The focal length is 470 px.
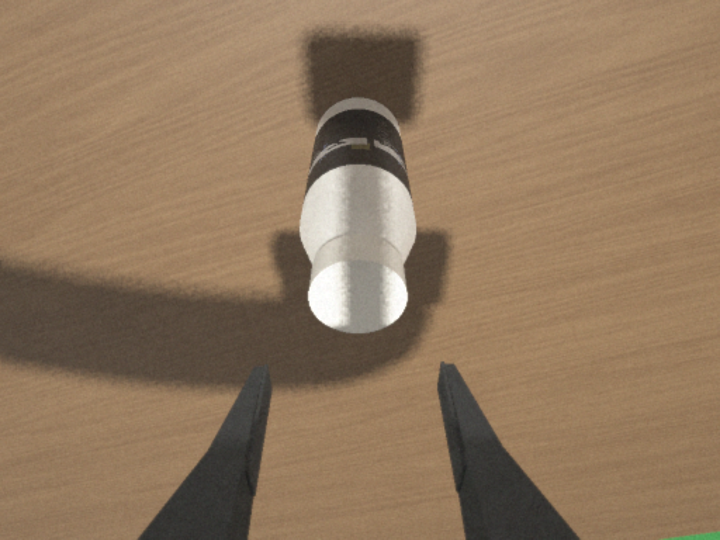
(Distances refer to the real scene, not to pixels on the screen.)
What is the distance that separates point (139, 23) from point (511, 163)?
0.18 meters

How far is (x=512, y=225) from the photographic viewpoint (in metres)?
0.27

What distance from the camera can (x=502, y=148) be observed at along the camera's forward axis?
239 mm

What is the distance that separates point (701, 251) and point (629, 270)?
0.04 meters

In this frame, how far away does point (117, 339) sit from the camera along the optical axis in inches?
12.83

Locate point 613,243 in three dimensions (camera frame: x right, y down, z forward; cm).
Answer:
(14.8, -1.5, 27.6)

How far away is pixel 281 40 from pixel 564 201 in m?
0.17

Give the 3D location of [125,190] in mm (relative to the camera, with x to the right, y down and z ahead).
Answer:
(-126, -43, 254)

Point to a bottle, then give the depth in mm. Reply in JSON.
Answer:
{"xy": [357, 218], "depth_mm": 150}

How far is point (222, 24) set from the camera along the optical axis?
204 millimetres

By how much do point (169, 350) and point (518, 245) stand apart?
244mm

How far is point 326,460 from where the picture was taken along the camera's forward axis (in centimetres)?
42.4

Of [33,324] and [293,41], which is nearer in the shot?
[293,41]

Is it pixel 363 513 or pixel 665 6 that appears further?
pixel 363 513

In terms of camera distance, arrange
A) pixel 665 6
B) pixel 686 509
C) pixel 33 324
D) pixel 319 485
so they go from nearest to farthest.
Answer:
1. pixel 665 6
2. pixel 33 324
3. pixel 319 485
4. pixel 686 509

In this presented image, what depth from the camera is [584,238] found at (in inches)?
10.78

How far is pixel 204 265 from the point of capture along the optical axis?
286 mm

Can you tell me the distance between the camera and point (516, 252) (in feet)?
0.92
